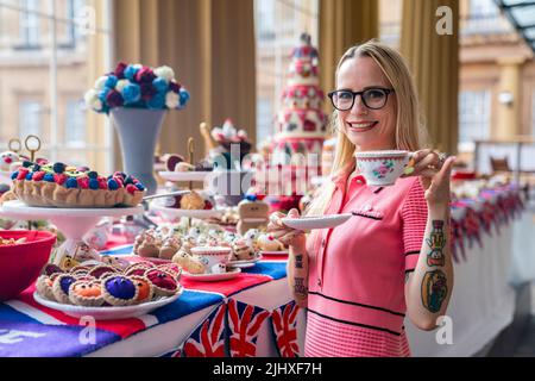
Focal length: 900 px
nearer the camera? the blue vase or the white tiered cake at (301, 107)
the blue vase
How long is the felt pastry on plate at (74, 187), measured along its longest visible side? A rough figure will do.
0.3 meters
